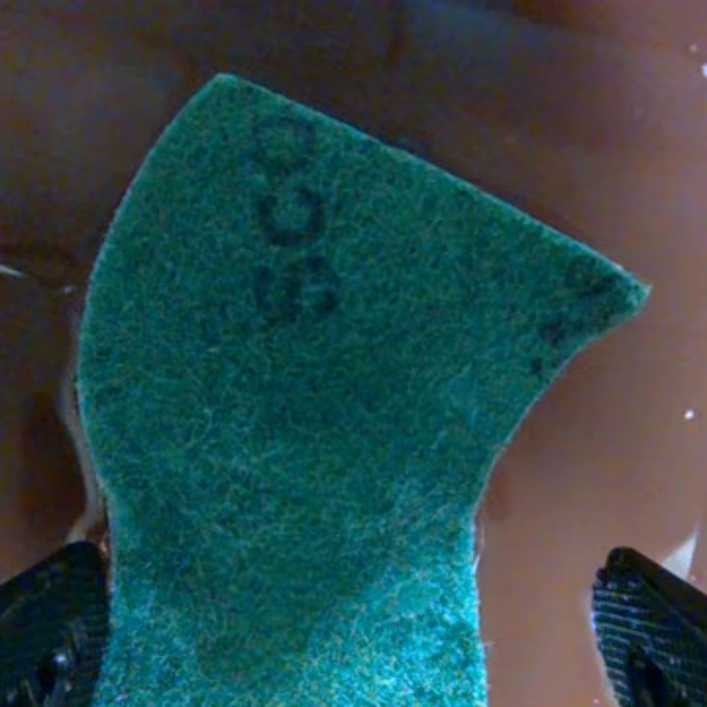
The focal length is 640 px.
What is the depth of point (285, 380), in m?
0.082
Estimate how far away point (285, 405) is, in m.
0.083
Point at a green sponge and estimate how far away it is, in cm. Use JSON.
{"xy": [340, 315], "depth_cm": 8.2}
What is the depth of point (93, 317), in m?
0.082
